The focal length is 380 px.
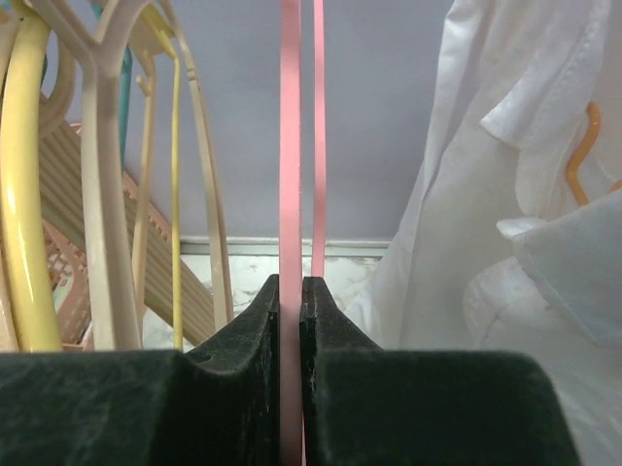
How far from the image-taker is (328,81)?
0.436 m

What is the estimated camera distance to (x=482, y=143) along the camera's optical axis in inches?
9.10

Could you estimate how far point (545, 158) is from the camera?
16.3 cm

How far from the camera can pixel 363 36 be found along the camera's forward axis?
1.275 feet

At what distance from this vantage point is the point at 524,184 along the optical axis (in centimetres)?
16.8

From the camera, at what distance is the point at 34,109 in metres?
0.129

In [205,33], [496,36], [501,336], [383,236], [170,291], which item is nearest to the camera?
[501,336]

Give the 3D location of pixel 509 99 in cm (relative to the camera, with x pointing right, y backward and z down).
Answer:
(9.3, -18.0, -6.4)

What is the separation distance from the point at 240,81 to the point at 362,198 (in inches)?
9.62

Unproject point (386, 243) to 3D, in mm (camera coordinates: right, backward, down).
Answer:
(125, -651, 14)

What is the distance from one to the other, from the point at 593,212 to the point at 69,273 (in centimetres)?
73.7

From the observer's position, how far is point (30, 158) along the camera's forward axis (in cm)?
12.1

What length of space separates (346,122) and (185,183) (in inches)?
11.75

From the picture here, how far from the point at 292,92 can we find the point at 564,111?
0.113m

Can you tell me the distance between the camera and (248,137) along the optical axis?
53.1 centimetres

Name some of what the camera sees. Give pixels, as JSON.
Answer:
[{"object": "pink hanger", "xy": [291, 147]}]

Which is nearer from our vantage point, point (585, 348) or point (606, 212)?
point (606, 212)

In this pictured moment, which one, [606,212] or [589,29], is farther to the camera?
[589,29]
